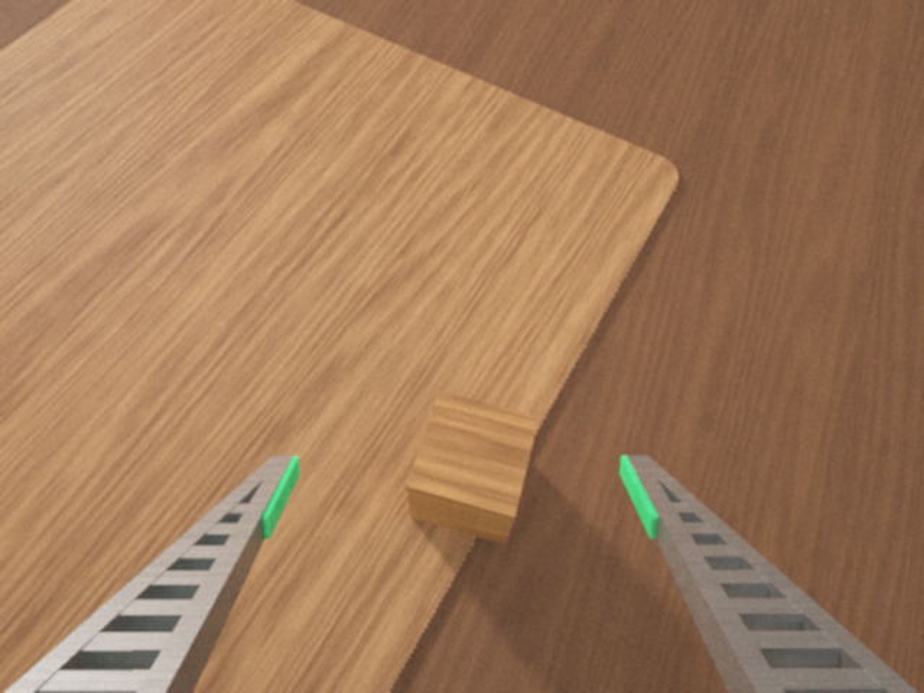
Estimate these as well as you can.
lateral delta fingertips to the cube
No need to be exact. right 3 mm
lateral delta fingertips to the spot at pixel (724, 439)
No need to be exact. right 80 mm
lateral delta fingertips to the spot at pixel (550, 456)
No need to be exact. right 27 mm
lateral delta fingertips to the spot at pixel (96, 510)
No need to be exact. left 101 mm
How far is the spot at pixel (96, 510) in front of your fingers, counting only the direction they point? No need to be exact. 40 mm
